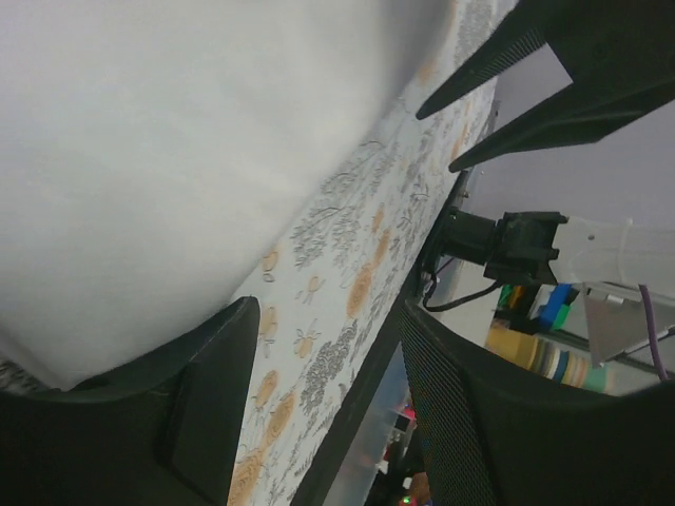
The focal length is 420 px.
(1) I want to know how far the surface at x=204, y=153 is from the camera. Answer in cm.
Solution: 11.6 cm.
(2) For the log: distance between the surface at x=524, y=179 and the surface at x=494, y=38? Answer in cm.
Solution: 67.7 cm.
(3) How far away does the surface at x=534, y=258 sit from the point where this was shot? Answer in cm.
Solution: 46.8 cm.
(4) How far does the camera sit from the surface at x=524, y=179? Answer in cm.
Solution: 76.6 cm.
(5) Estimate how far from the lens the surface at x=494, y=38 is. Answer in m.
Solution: 0.161 m.
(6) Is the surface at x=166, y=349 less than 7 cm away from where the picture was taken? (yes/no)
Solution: No.
